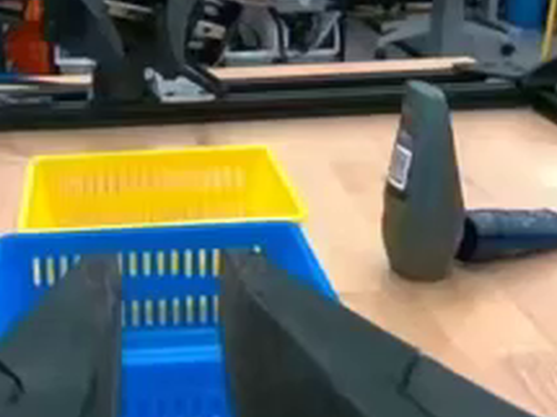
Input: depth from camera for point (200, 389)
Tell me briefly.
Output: Roughly 32.5 cm.
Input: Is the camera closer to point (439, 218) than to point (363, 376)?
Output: no
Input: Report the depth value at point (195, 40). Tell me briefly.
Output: Depth: 62.5 cm.
